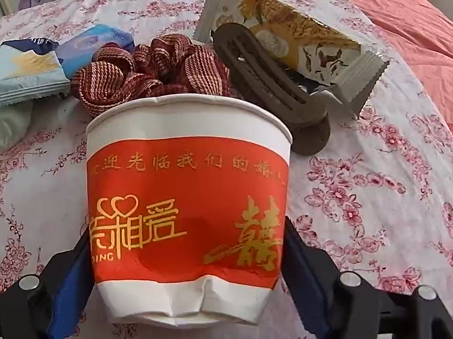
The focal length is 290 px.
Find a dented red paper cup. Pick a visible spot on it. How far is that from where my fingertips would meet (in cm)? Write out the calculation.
Where the fingertips would meet: pixel (193, 230), depth ≈ 12.9 cm
Dented red paper cup: pixel (186, 206), depth ≈ 9.3 cm
Ahead = object depth − fingertip depth = 9.3 − 12.9 = -3.6 cm
Right of the fingertips ≈ -0.3 cm
Down from the fingertips ≈ -1.9 cm
Total distance = √(ahead² + right² + down²) = √((-3.6)² + (-0.3)² + (-1.9)²) = 4.1 cm
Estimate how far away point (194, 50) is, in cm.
17.0
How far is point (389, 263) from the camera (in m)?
0.106
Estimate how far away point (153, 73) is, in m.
0.165
